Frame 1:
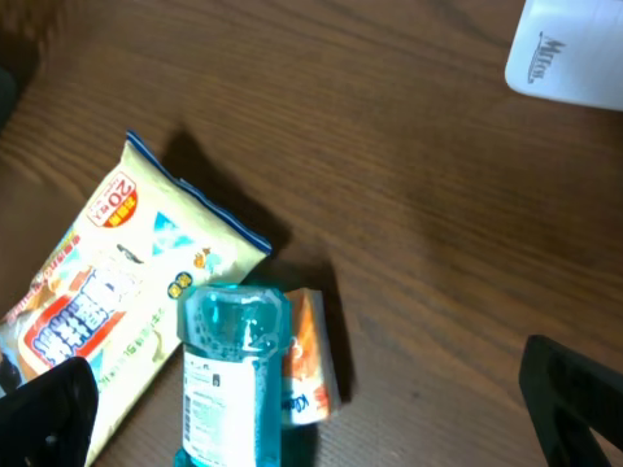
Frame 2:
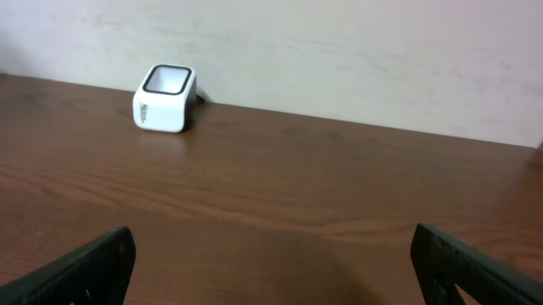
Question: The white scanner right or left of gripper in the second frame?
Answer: Left

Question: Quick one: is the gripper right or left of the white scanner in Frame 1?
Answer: Left

